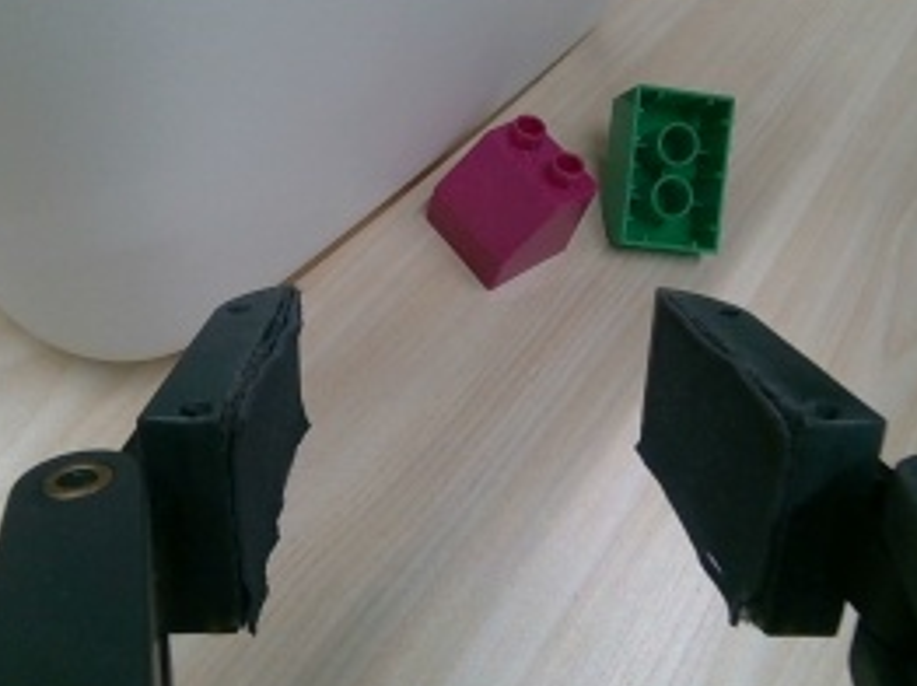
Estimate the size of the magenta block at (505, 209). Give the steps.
Actual size: about 4.0 cm
Edge pixels: (462, 253), (564, 151)
Size in pixels = sqrt((564 - 462)^2 + (253 - 151)^2) = 144 px
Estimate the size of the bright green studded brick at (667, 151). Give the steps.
Actual size: about 4.7 cm
Edge pixels: (657, 246), (674, 89)
Size in pixels = sqrt((674 - 657)^2 + (246 - 89)^2) = 158 px
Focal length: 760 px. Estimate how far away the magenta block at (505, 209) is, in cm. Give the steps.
Depth = focal length * actual size / size in pixels = 760 * 4.0 / 144 = 21.1 cm
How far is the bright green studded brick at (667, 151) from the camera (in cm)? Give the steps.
Depth = focal length * actual size / size in pixels = 760 * 4.7 / 158 = 22.6 cm
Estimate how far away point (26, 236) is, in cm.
13.8
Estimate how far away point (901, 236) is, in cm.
26.1
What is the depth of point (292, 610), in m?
0.164
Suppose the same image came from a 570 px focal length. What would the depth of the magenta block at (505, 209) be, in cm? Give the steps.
Depth = focal length * actual size / size in pixels = 570 * 4.0 / 144 = 15.8 cm
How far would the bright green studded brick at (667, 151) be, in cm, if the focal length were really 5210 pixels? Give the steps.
Depth = focal length * actual size / size in pixels = 5210 * 4.7 / 158 = 155.0 cm
